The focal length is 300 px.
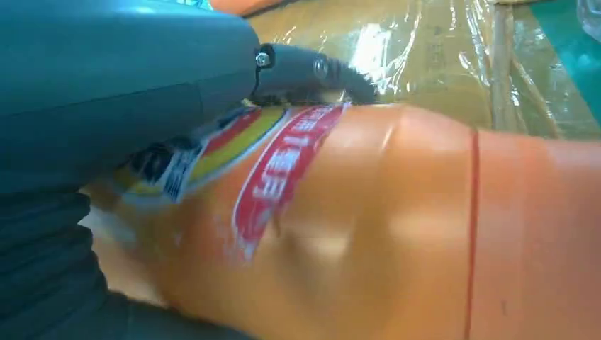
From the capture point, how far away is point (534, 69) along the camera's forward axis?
0.546 ft

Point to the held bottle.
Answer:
(369, 234)
